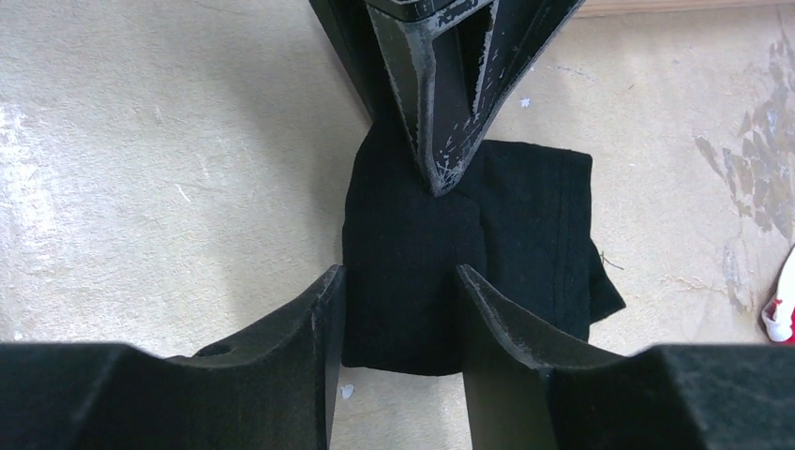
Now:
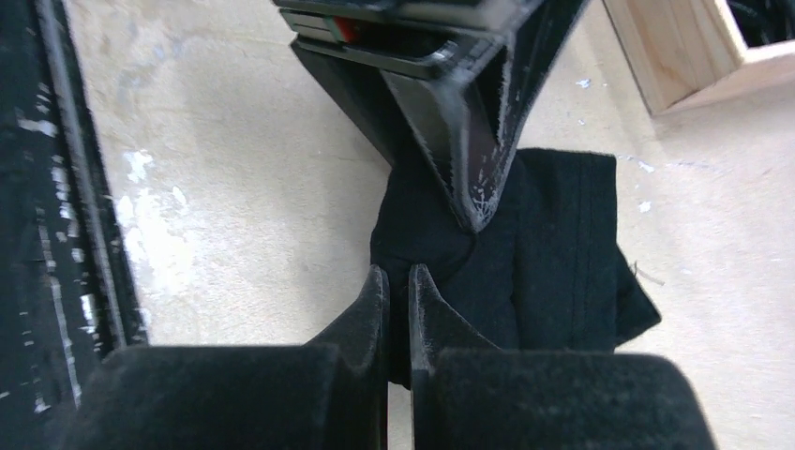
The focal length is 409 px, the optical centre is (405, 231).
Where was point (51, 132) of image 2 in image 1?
out of view
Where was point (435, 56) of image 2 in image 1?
moved
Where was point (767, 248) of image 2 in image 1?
[627, 154]
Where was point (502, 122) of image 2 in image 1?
moved
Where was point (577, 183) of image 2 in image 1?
moved
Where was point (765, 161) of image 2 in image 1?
[631, 77]
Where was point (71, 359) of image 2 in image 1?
out of view
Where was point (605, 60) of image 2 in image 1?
out of view
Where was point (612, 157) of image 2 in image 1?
hidden
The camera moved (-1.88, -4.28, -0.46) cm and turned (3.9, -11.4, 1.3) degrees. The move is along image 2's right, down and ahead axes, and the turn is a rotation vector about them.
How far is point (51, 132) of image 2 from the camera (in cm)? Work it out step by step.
In image 1: out of view, so can't triangulate
Depth ≈ 15.6 cm
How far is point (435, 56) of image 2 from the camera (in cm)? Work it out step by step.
In image 1: it moved, so can't triangulate
Depth ≈ 8.0 cm
